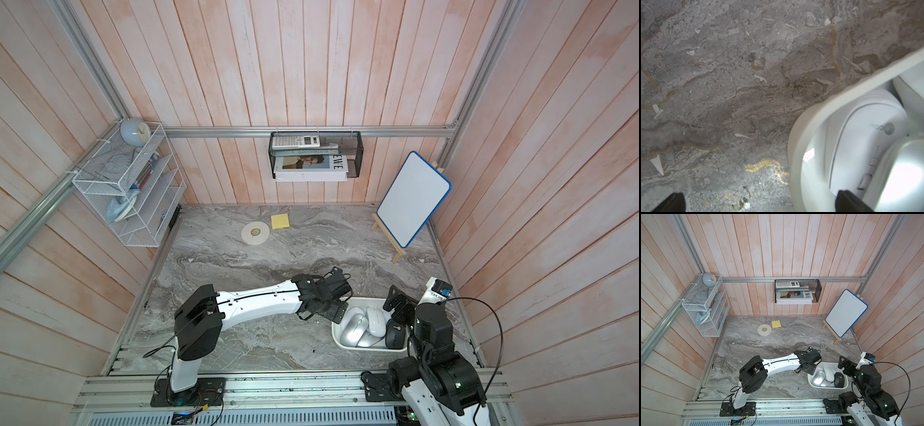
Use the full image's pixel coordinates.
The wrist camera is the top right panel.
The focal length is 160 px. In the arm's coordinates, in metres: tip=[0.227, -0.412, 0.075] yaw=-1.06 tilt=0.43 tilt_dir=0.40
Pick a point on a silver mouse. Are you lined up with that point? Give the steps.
Silver mouse: pixel (922, 170)
Going straight down, the gripper lands at: (757, 159)
Offset right in the image ~ 0.110 m
Offset up in the image ~ 0.008 m (as if seen from straight overhead; perspective puts the point's pixel below the landing spot)
Image right, in the arm's axes = (cos(yaw), sin(yaw)) = (cos(-1.06), sin(-1.06)) = (0.489, -0.872)
Image up, in the arm's axes = (-sin(yaw), cos(yaw)) = (0.872, 0.489)
Move = offset right * image right + offset up * image up = 0.110 * (0.489, -0.872) + 0.008 * (0.872, 0.489) = (0.061, -0.092) m
Goal = tip + move = (0.227, -0.412) + (0.061, -0.092) = (0.288, -0.504) m
Distance to move = sqrt(0.061**2 + (-0.092)**2) = 0.110 m
Lined up (within 0.02 m)? 0.110 >= 0.02, so no
